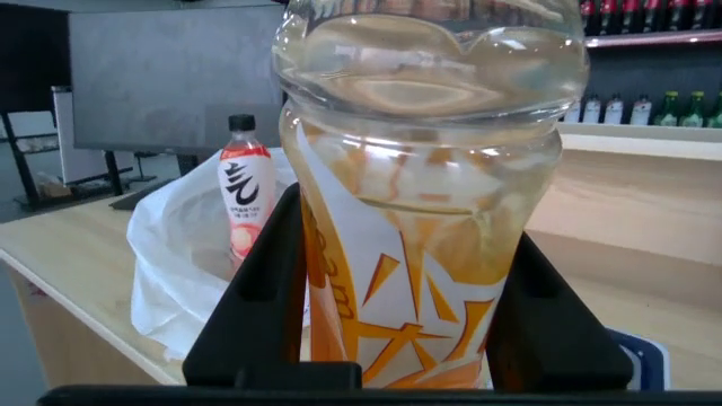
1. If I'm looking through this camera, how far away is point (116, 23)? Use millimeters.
753 millimeters
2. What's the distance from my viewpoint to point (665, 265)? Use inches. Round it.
20 inches
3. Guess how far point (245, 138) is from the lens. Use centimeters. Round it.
43 centimeters
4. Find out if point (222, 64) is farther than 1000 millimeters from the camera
no
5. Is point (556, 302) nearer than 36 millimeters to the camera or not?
no
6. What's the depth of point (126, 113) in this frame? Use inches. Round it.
31 inches
